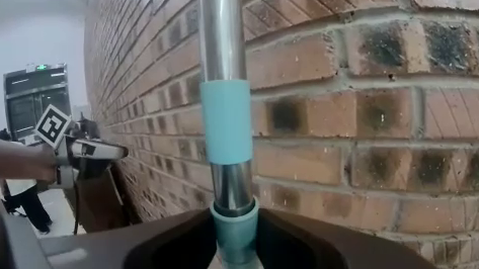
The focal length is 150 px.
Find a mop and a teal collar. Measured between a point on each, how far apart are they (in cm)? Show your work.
Mop: at (223, 84), depth ≈ 6.9 cm
Teal collar: at (235, 219), depth ≈ 8.4 cm
Gap across the image ≈ 7.4 cm
Depth gap = 8.4 − 6.9 = 1.5 cm
Straight-line distance = √(gap across the image² + depth gap²) = √(7.4² + 1.5²) = 7.6 cm
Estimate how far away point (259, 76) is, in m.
0.183
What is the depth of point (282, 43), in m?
0.156
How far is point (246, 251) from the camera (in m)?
0.093
